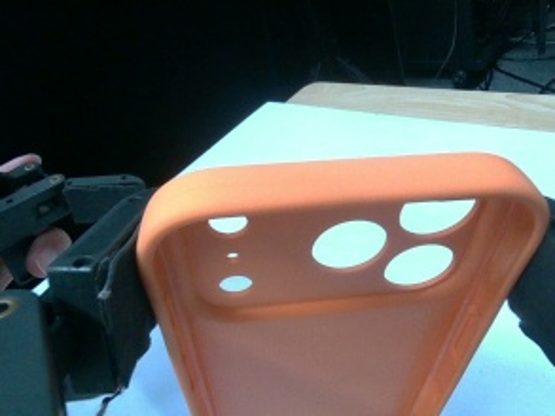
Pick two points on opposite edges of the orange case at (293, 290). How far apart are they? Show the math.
Actual size ~ 7.0 cm
Endpoints: (150, 297), (513, 280)
Size in pixels = sqrt((513 - 150)**2 + (297 - 280)**2) = 363 px
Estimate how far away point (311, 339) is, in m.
0.09
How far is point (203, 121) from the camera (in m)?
1.27
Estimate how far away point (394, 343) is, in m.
0.10
